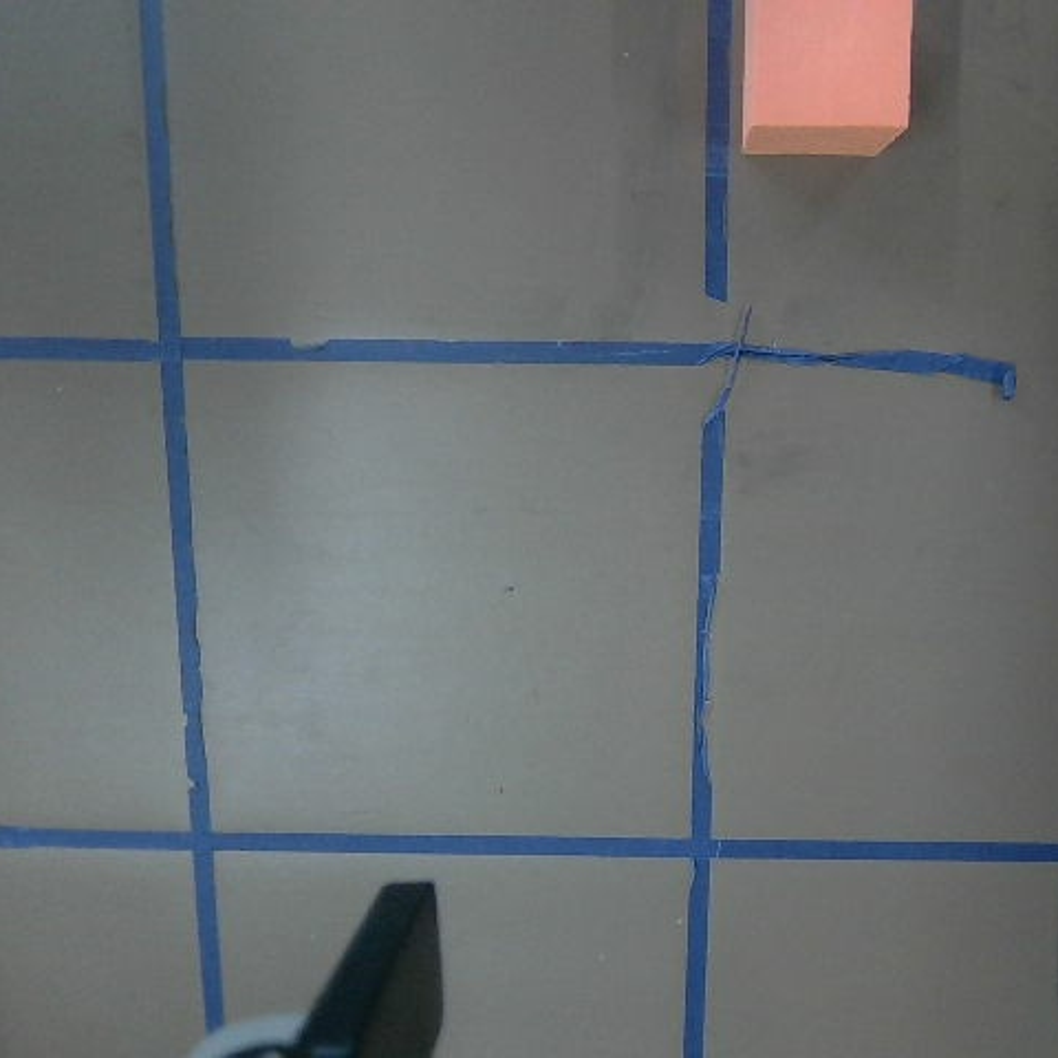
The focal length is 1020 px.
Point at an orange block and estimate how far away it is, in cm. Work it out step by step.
Location: (827, 65)
Opposite edges: (743, 78), (909, 78)
Apparent size = 909 - 743 = 166 px
True size ~ 6.1 cm
Distance from the camera = focal length * true size / apparent size = 1020 * 6.1 / 166 = 37.5 cm
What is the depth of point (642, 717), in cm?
49.4
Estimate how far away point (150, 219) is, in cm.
45.0
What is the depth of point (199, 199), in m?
0.448
